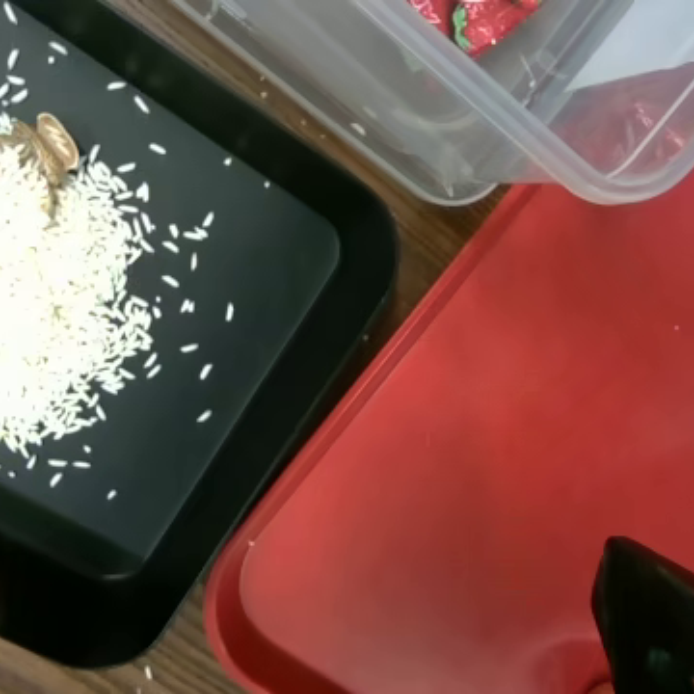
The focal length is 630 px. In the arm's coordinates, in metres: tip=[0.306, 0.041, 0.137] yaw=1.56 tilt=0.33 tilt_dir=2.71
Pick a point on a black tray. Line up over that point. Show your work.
Black tray: at (105, 560)
Spot straight below the gripper: (240, 378)
Error right in the image ≈ -0.053 m
Error up in the image ≈ -0.074 m
Image right, in the arm's axes = (cos(yaw), sin(yaw)) = (cos(1.56), sin(1.56)) = (0.011, 1.000)
Image up, in the arm's axes = (-sin(yaw), cos(yaw)) = (-1.000, 0.011)
Move = error right × image right + error up × image up = -0.053 × (0.011, 1.000) + (-0.074) × (-1.000, 0.011) = (0.073, -0.054) m
New position = tip + move = (0.306, 0.041) + (0.073, -0.054) = (0.379, -0.013) m
Distance to move = √(0.073² + (-0.054)²) = 0.091 m
Lined up to begin with (within 0.02 m)? 0.091 ≥ 0.02, so no
